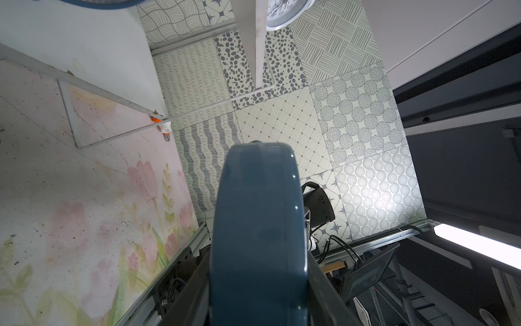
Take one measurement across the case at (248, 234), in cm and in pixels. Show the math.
Actual size: about 3.7 cm
Opposite edges: (213, 234), (305, 234)
Apparent size = 305 - 213 = 92 px
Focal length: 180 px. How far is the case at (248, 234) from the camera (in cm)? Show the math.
Depth = focal length * actual size / apparent size = 180 * 3.7 / 92 = 7.2 cm
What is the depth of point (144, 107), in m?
0.252
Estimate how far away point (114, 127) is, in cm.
42.1
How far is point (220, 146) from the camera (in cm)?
80.6
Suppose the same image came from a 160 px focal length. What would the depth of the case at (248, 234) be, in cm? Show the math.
Depth = focal length * actual size / apparent size = 160 * 3.7 / 92 = 6.4 cm
